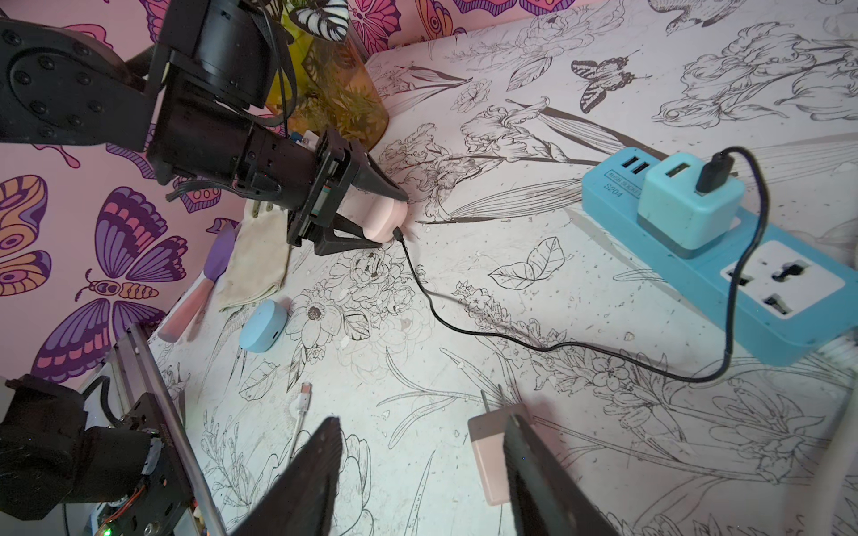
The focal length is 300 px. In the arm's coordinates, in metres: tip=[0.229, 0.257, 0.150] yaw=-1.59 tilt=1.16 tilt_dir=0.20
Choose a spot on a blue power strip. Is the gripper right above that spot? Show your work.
Blue power strip: at (779, 336)
Where the gripper would land: (521, 472)
Error right in the image ≈ 0.143 m
Error up in the image ≈ 0.048 m
Image right, in the arm's axes = (cos(yaw), sin(yaw)) = (cos(-1.59), sin(-1.59)) = (-0.019, -1.000)
Image up, in the arm's axes = (-sin(yaw), cos(yaw)) = (1.000, -0.019)
Move = error right * image right + error up * image up = 0.143 * (-0.019, -1.000) + 0.048 * (1.000, -0.019) = (0.045, -0.144) m
New position = tip + move = (0.229, 0.257) + (0.045, -0.144) = (0.274, 0.113) m
Length of the move = sqrt(0.045^2 + (-0.144)^2) = 0.151 m
Lined up (within 0.02 m)? 0.151 >= 0.02, so no
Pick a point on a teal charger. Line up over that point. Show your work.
Teal charger: at (686, 218)
Where the gripper would land: (521, 472)
Error right in the image ≈ 0.122 m
Error up in the image ≈ 0.100 m
Image right, in the arm's axes = (cos(yaw), sin(yaw)) = (cos(-1.59), sin(-1.59)) = (-0.019, -1.000)
Image up, in the arm's axes = (-sin(yaw), cos(yaw)) = (1.000, -0.019)
Move = error right * image right + error up * image up = 0.122 * (-0.019, -1.000) + 0.100 * (1.000, -0.019) = (0.098, -0.124) m
New position = tip + move = (0.229, 0.257) + (0.098, -0.124) = (0.327, 0.133) m
Length of the move = sqrt(0.098^2 + (-0.124)^2) = 0.158 m
Lined up before the move (within 0.02 m)? 0.158 >= 0.02, so no
